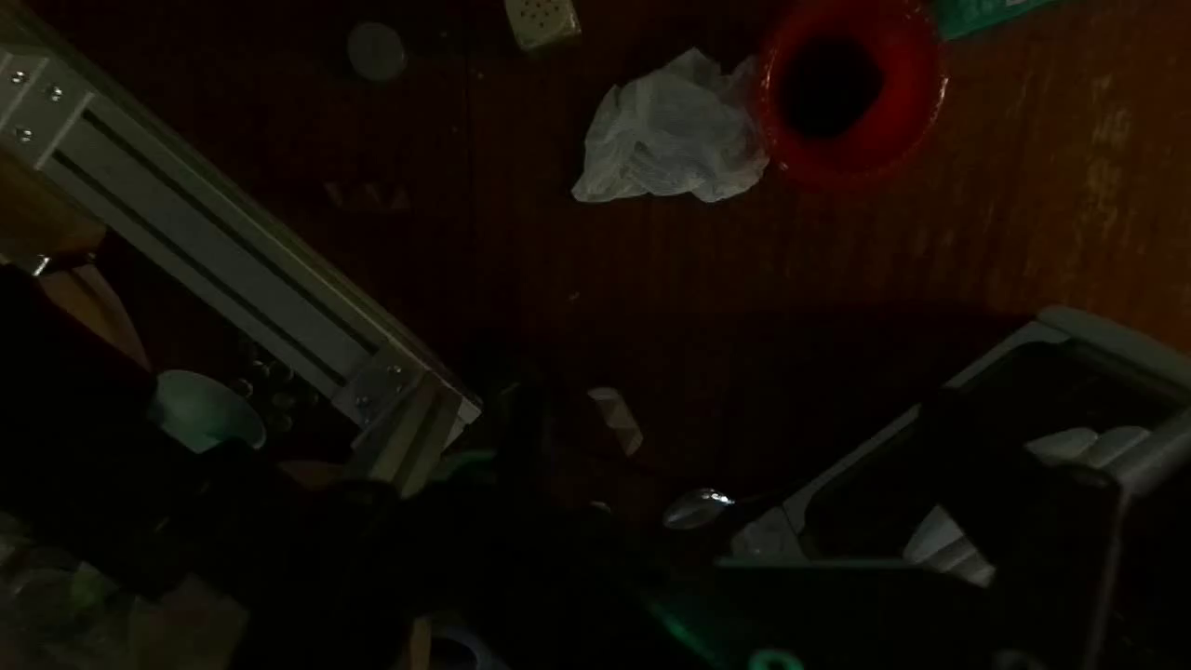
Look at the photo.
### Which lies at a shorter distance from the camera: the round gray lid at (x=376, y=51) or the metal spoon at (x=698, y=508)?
round gray lid

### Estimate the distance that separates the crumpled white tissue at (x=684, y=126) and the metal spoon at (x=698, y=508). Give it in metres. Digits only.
0.365

